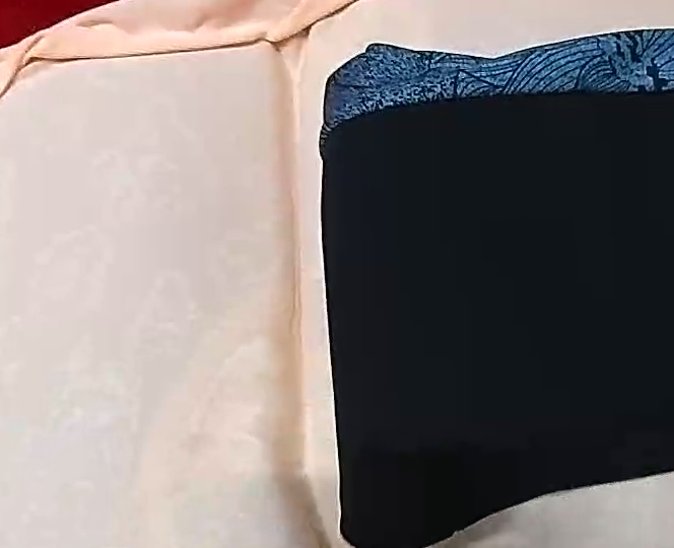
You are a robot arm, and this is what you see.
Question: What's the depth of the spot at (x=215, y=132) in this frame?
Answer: 0.376 meters, roughly.

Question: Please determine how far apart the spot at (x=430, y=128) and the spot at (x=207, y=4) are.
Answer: Around 0.213 meters, point to point.

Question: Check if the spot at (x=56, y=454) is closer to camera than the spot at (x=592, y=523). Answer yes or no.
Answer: No

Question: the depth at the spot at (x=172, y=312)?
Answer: Around 0.333 meters.

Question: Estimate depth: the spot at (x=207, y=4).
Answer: Approximately 0.398 meters.

